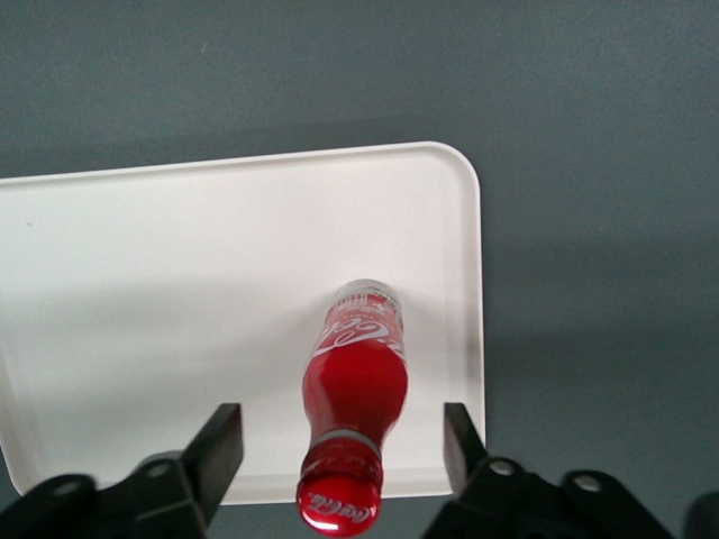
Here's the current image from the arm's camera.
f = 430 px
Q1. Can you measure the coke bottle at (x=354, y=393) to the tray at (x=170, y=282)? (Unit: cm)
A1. 19.9

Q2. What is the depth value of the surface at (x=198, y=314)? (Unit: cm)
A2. 32.1

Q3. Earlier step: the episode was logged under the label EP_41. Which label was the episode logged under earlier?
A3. EP_41

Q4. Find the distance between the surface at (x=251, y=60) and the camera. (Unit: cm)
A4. 28.2

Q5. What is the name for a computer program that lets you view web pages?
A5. A web browser

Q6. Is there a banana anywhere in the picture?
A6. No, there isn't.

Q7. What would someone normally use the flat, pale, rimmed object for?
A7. It is normally used for holding or carrying things.

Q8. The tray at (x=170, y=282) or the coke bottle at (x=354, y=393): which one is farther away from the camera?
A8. tray

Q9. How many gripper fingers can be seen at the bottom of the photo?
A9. Two

